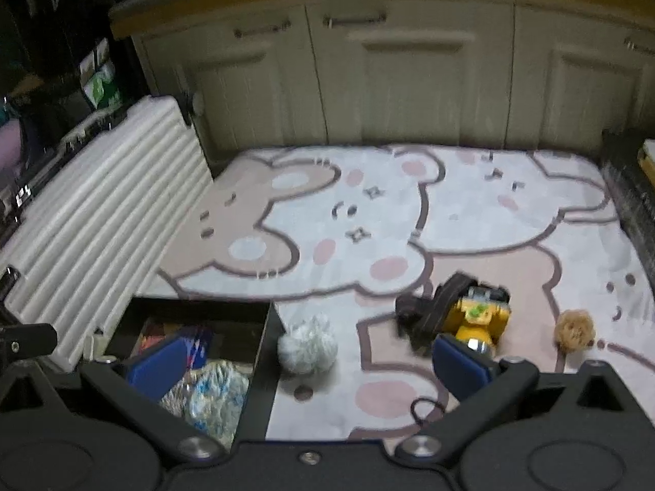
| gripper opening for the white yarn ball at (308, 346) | 63mm |
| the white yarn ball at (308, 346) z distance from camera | 380mm |
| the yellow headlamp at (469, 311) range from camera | 365mm |
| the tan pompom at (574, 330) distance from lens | 344mm |
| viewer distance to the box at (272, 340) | 391mm |
